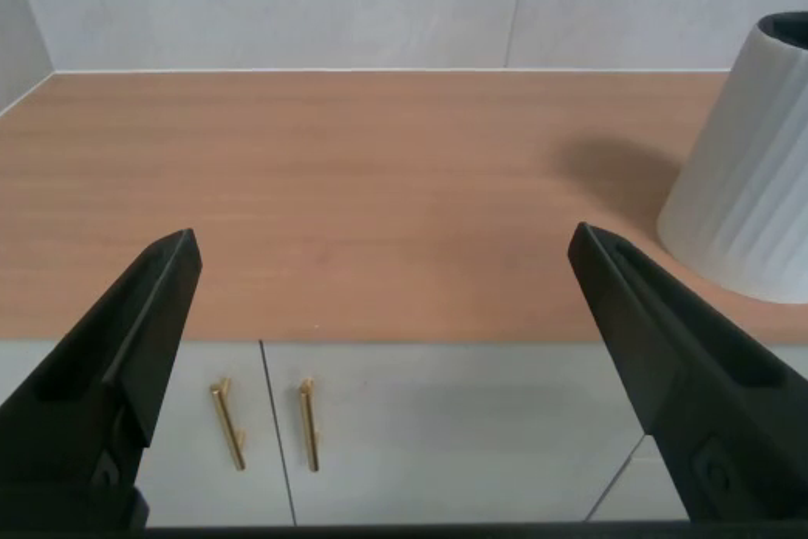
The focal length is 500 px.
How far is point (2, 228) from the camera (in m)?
0.538
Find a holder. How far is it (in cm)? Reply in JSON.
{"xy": [770, 160], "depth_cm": 37.7}
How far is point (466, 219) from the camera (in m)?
0.539
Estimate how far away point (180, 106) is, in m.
0.768
